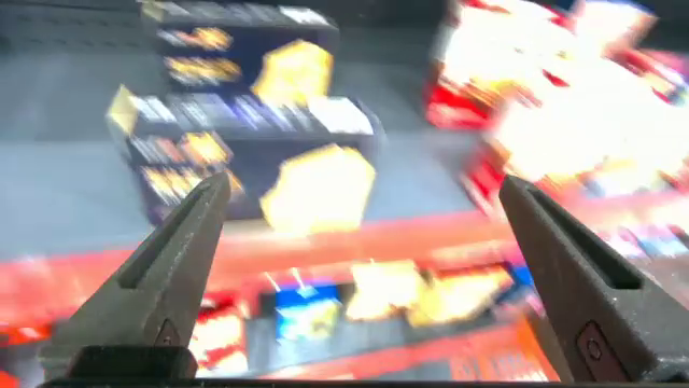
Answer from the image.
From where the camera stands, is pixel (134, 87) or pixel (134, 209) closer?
pixel (134, 209)
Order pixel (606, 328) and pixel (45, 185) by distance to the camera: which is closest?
pixel (606, 328)
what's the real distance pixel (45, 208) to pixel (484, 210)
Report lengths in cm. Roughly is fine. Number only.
42
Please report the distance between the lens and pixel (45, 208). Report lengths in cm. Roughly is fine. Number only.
30
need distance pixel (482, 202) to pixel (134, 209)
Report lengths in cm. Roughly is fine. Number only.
36
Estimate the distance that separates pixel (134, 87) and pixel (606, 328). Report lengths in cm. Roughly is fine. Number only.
48
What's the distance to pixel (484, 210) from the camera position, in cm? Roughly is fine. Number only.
39
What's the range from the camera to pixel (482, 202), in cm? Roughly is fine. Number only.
40
